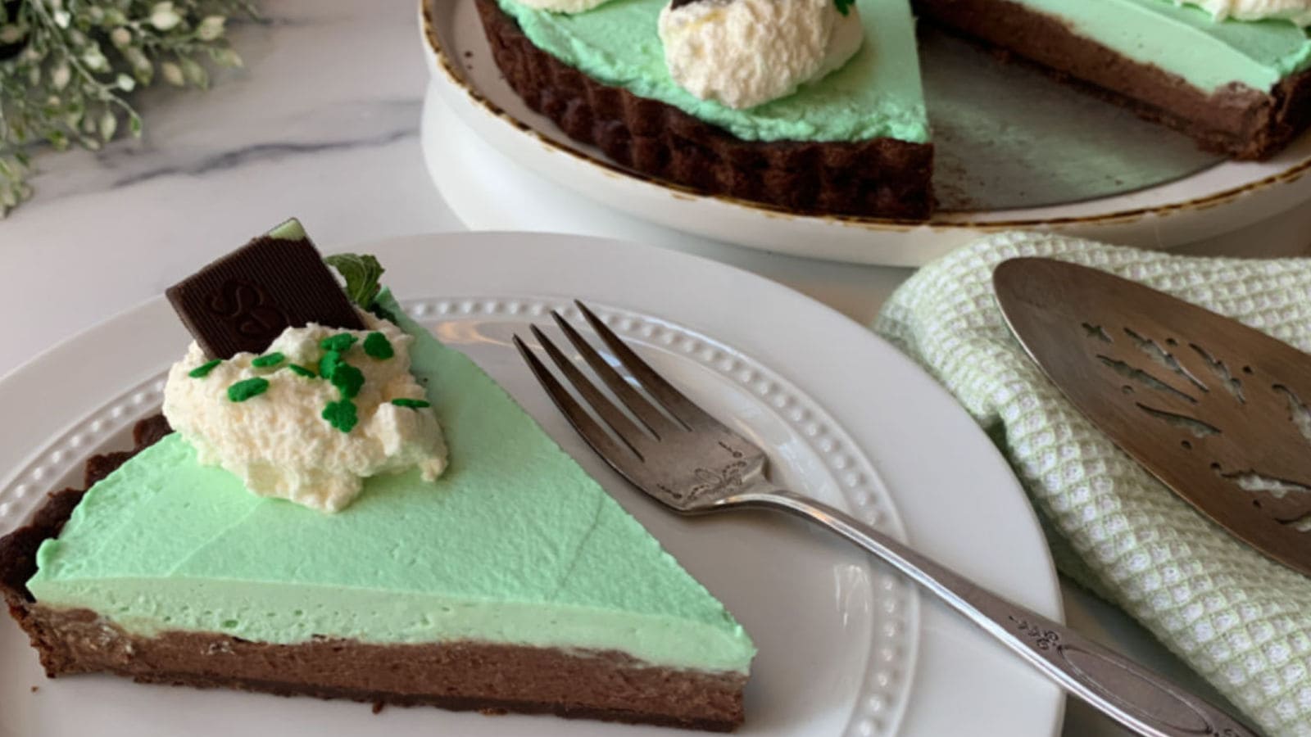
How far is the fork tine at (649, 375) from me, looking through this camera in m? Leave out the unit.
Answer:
0.29
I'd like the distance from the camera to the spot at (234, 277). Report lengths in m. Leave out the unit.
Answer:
0.27
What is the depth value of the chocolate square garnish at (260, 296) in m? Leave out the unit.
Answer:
0.27
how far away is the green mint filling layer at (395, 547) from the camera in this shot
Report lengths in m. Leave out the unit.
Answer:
0.26
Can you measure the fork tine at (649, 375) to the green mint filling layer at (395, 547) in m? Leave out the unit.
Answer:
0.06
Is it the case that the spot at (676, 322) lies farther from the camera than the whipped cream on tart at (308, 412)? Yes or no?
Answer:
yes
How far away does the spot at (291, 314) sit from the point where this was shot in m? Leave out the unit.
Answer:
0.27
